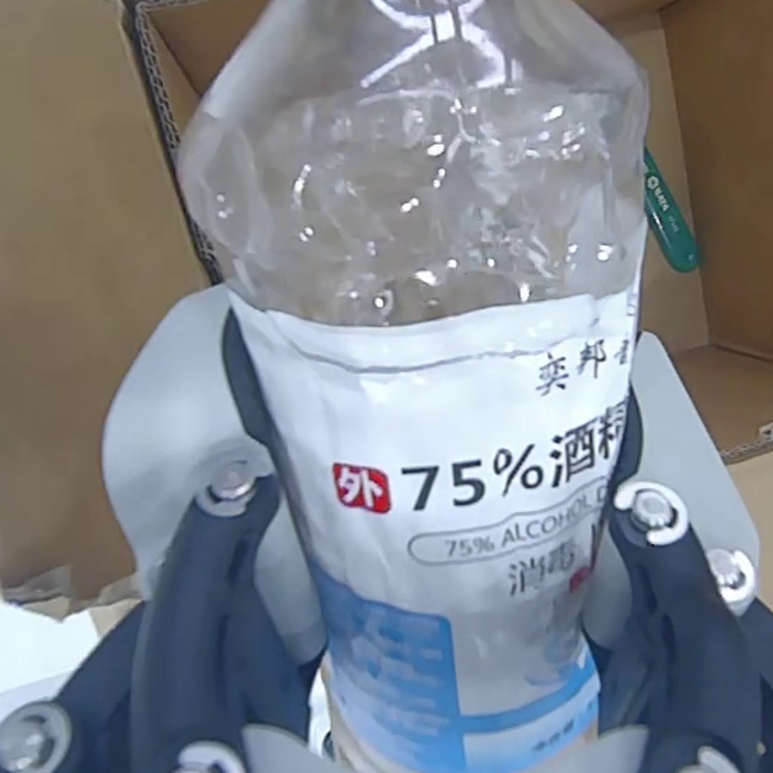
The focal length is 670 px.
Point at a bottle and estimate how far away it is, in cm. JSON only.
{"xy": [413, 164], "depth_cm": 7.6}
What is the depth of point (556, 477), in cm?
9.4
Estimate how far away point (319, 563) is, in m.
0.103
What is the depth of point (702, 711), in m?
0.068
